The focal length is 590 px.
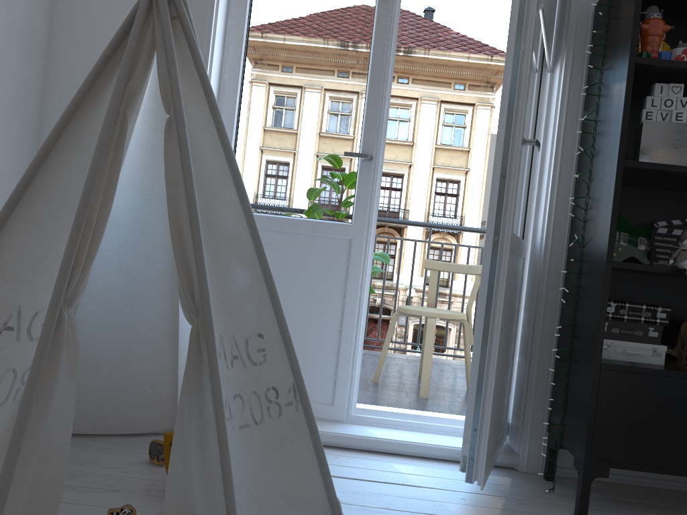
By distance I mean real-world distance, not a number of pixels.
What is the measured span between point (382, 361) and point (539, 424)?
124 cm

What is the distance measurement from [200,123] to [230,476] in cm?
86

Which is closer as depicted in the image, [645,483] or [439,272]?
[645,483]

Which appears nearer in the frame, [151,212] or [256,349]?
[256,349]

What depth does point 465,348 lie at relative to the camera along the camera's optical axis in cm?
330

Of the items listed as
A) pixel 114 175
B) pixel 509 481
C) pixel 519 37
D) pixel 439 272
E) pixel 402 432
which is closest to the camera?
pixel 114 175

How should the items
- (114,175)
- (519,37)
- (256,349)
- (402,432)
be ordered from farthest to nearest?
1. (402,432)
2. (519,37)
3. (256,349)
4. (114,175)

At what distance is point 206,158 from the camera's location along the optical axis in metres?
1.51

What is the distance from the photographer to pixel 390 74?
234cm

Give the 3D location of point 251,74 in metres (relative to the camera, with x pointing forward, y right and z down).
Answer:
(2.32, -0.36, -0.74)

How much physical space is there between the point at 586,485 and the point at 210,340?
1.23 meters

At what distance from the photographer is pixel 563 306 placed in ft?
6.80

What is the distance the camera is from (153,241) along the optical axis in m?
1.79

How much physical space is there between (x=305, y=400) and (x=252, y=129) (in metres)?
1.21

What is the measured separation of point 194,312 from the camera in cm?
127

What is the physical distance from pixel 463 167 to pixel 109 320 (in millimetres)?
23686

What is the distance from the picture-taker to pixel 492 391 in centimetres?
172

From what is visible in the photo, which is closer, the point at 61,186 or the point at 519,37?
the point at 61,186

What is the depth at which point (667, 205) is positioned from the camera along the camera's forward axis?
6.83ft

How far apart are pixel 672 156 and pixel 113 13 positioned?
1982mm

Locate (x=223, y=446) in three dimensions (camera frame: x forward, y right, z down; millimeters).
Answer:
(1185, -239, 366)

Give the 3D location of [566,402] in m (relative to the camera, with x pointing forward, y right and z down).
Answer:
(1.95, 0.73, 0.46)

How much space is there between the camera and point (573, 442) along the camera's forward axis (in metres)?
1.85
